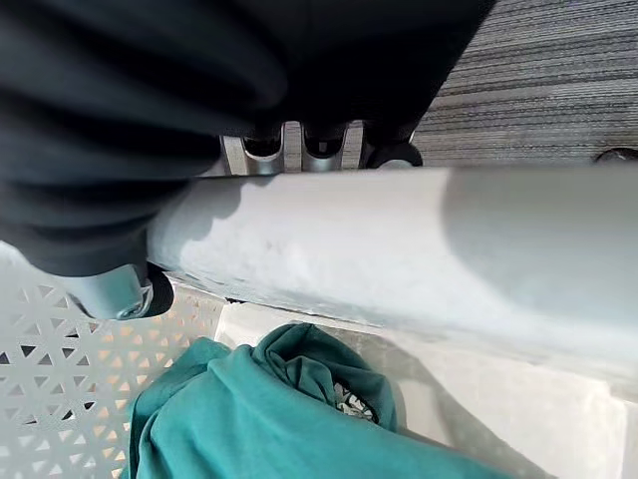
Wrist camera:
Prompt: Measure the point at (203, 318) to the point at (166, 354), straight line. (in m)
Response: 0.042 m.

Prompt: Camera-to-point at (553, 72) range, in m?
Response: 0.454 m.

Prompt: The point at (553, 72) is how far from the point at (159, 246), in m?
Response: 0.622 m.

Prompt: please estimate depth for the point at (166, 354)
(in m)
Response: 0.211 m.

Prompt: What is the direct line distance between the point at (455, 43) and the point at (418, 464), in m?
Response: 0.187 m.

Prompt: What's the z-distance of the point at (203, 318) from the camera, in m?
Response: 0.247 m.

